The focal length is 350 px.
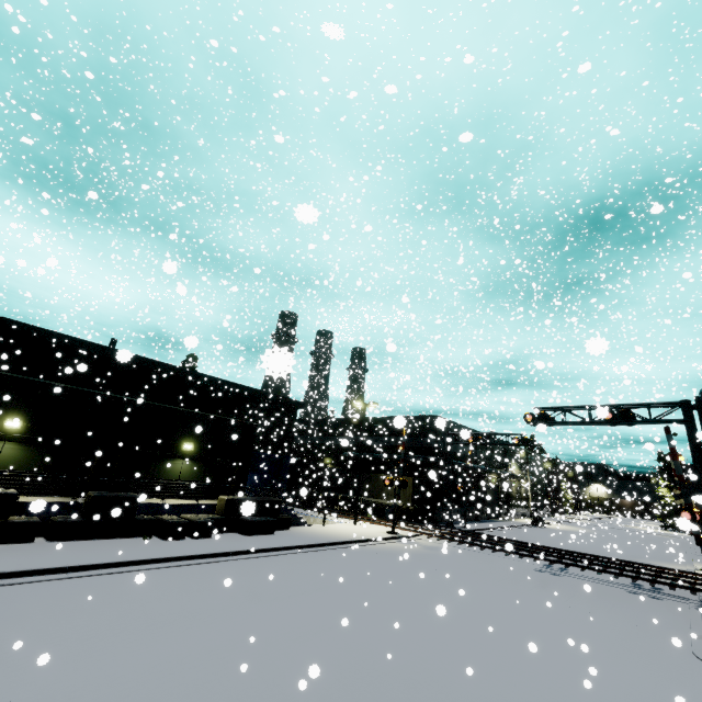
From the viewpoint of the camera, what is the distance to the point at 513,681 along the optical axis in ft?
25.7

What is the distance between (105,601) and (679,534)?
83.4 meters

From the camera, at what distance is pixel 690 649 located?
10703 millimetres

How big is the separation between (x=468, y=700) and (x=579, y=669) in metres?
3.88

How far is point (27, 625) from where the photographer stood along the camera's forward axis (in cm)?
804

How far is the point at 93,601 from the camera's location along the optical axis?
31.7 feet

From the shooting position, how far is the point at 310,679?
23.4 ft

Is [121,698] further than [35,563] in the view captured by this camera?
No

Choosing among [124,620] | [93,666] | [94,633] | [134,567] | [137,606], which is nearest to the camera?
[93,666]

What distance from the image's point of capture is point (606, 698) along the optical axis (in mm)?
7586

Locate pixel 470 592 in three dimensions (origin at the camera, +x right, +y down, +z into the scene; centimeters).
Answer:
(479, 974, 1414)

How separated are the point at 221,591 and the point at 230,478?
36.7ft

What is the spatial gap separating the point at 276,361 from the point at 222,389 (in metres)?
32.6

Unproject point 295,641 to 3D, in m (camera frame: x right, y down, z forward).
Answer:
(-1.36, 7.15, 8.65)

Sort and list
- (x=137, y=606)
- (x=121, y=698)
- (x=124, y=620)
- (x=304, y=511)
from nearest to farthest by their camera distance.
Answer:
(x=121, y=698), (x=124, y=620), (x=137, y=606), (x=304, y=511)

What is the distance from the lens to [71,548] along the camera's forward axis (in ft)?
44.1

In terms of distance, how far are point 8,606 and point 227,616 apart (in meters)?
5.42

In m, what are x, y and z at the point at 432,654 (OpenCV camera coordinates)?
(2.03, 7.53, 8.71)

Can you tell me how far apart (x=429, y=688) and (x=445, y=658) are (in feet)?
5.17

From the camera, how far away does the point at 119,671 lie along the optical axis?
22.1ft

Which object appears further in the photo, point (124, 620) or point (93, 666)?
point (124, 620)

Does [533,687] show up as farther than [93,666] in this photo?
Yes

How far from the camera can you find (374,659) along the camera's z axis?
8156 mm
